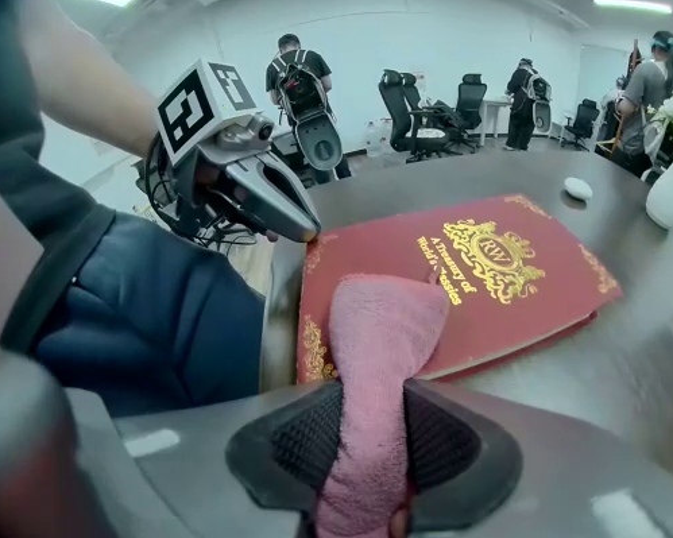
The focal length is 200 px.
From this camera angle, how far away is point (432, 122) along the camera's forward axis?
1.833 metres

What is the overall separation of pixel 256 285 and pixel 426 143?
1.963 meters

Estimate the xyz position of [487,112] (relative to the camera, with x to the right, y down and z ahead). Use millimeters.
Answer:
(2384, -2715, 2367)

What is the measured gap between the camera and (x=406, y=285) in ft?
0.378

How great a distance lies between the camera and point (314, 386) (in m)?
0.093

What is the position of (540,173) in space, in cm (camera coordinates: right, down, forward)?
(45.0, -23.3, 30.2)

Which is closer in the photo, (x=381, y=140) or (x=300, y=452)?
(x=300, y=452)

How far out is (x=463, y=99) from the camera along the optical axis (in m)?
2.014

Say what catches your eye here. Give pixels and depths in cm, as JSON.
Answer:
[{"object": "pink cloth", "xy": [379, 332], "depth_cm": 10.3}]

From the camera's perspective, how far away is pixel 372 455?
0.081m

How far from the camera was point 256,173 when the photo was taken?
178 millimetres

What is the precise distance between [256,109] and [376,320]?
21.9 cm

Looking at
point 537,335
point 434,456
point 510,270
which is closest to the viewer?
point 434,456

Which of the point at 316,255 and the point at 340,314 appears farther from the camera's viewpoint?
the point at 316,255

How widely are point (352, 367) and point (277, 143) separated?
8.494 feet

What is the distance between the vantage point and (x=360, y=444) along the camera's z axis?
0.278 feet

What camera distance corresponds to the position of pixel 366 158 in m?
2.774

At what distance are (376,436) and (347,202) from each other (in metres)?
0.354
